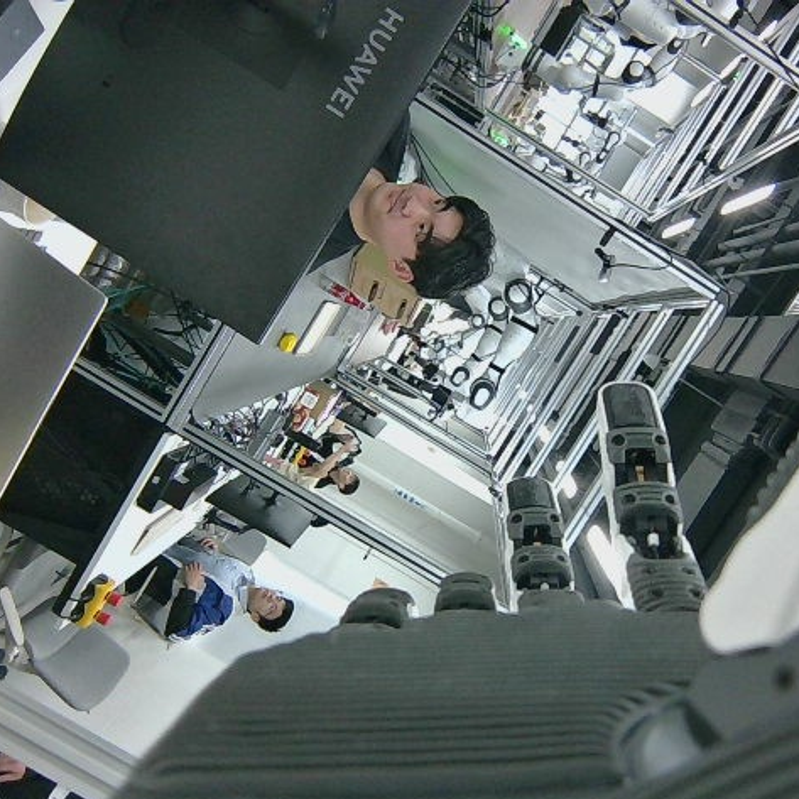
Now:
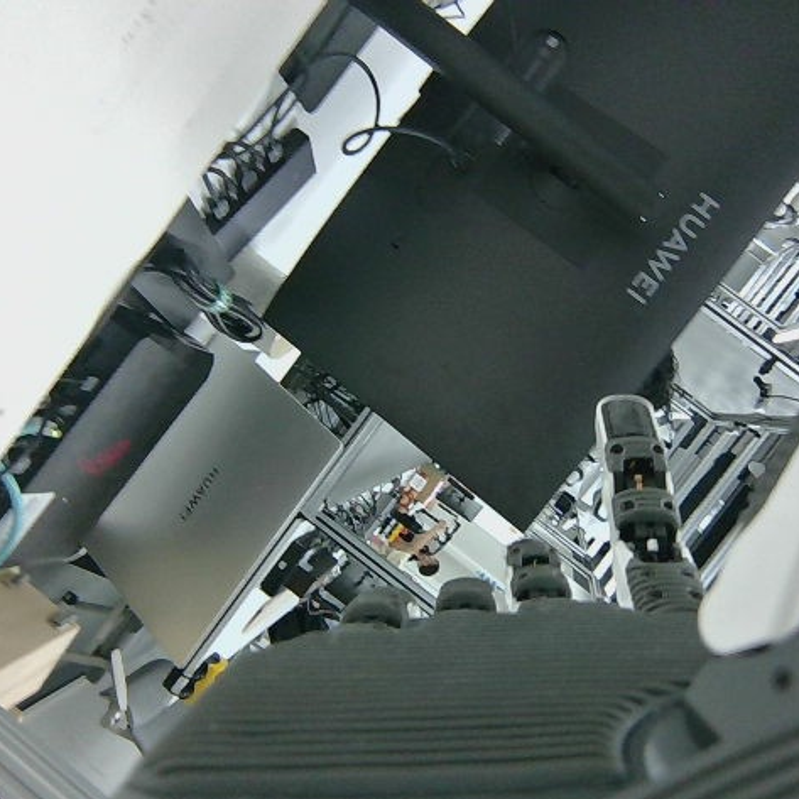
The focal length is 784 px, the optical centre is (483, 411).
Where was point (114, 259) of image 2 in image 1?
out of view
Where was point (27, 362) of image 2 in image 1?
out of view
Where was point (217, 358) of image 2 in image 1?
out of view
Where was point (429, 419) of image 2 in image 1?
[159, 248]
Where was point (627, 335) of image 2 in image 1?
[331, 150]
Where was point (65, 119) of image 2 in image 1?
out of view
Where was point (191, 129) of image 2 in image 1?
out of view
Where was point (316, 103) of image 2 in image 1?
out of view
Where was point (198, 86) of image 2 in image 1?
out of view
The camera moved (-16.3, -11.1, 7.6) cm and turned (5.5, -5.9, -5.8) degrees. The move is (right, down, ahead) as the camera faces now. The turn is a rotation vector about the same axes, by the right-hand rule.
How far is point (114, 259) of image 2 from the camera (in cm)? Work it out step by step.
Match in image 1: out of view, so can't triangulate
Depth by eye: about 50.8 cm
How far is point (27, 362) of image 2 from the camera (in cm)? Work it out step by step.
Match in image 1: out of view, so can't triangulate
Depth by eye: about 50.2 cm
